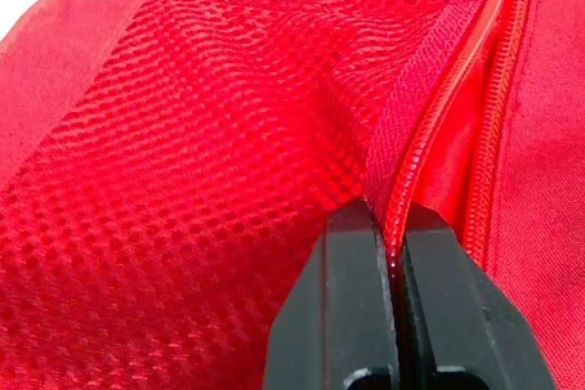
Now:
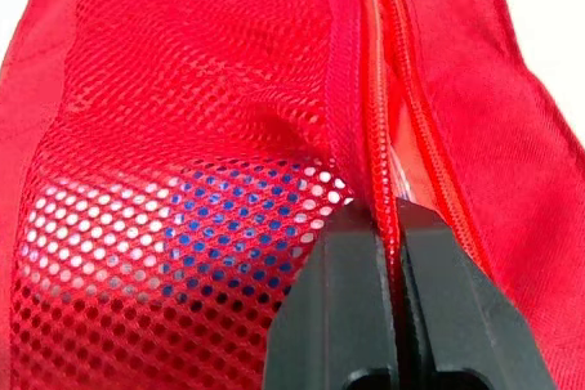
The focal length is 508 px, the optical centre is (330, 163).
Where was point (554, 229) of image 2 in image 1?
hidden
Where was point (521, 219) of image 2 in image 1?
hidden
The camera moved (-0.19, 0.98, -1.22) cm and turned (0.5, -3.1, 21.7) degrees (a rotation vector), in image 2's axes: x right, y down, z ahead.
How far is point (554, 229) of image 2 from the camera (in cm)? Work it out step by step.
In image 1: hidden, so can't triangulate
Estimated depth: about 11.1 cm
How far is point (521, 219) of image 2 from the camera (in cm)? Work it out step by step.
In image 1: hidden, so can't triangulate
Estimated depth: about 11.3 cm
